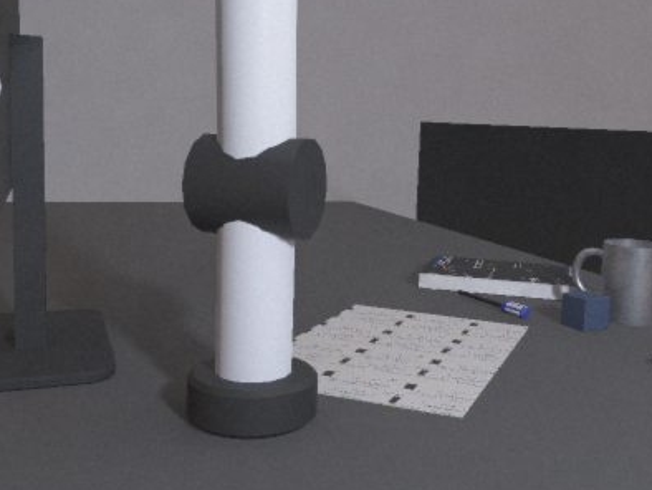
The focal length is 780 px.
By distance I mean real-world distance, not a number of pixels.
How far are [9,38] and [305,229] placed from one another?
0.339 m

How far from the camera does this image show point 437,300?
0.976 metres

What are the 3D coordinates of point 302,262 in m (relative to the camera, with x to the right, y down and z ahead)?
(-0.036, 0.027, 1.209)

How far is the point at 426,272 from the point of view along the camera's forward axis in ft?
3.422

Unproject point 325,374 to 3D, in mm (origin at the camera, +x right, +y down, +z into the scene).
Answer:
(0, 113, 685)

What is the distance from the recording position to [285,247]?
55.4cm

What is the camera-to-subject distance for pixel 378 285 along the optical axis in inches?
41.56

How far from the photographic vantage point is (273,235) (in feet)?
1.790

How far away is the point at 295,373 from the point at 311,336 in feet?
0.727

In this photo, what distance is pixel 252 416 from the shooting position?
0.542 meters

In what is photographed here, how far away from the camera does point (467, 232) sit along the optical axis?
76.73 inches

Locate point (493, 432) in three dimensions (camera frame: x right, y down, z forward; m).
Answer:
(0.123, 0.137, 0.563)

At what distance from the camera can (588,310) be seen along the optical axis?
33.01 inches

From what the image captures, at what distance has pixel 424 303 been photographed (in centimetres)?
95.7
